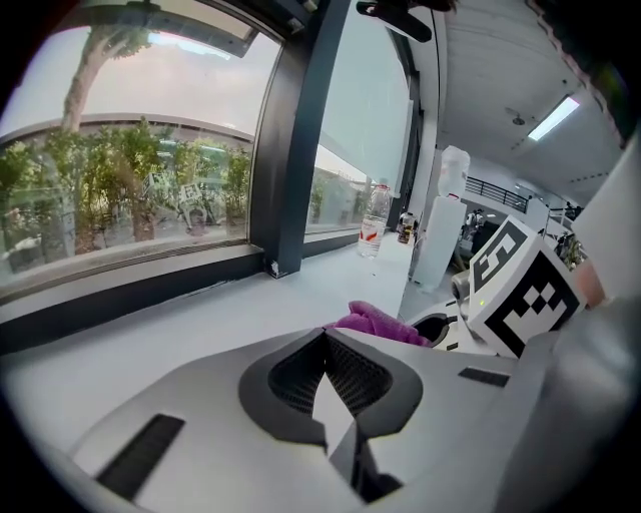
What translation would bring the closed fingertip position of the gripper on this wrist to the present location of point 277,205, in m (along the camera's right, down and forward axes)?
(-0.091, -0.148, 0.162)

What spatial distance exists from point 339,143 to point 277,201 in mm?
462

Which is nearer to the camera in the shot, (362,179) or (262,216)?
(262,216)

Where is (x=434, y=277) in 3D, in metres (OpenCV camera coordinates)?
(1.084, 0.204, 1.263)

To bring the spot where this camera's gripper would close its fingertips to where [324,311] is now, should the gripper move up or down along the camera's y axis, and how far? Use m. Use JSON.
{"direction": "down", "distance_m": 0.044}

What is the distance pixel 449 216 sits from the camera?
1082 mm

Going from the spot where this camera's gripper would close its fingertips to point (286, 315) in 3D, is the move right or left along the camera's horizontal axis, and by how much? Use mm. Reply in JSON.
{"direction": "left", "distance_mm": 65}

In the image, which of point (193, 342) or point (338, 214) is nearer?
point (193, 342)

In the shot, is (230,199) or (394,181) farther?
(394,181)

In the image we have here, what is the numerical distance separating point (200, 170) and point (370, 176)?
35.48 inches

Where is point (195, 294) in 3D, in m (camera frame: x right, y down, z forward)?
(-0.219, 0.066, 0.214)

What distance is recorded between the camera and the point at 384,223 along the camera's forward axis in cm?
54.2

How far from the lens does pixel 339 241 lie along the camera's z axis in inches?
24.46

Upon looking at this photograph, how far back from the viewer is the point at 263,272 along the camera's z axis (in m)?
0.335

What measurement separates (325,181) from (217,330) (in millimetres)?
573

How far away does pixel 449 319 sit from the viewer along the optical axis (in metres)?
0.117

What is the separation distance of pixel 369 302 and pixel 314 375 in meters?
0.241

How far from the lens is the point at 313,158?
0.280 m

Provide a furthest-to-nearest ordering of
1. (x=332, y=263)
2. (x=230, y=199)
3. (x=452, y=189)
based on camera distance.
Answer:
(x=452, y=189)
(x=332, y=263)
(x=230, y=199)

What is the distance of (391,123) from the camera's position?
91.2cm

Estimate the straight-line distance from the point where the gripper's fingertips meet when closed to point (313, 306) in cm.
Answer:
16.2

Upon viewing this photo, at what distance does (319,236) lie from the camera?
21.48 inches

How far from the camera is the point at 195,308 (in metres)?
0.190

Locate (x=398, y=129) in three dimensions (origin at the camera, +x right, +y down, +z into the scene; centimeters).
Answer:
(71.4, -118.9, 108.7)

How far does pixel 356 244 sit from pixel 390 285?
0.375 metres

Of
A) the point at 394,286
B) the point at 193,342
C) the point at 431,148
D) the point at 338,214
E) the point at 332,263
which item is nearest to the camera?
the point at 193,342

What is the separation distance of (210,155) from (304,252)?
342 millimetres
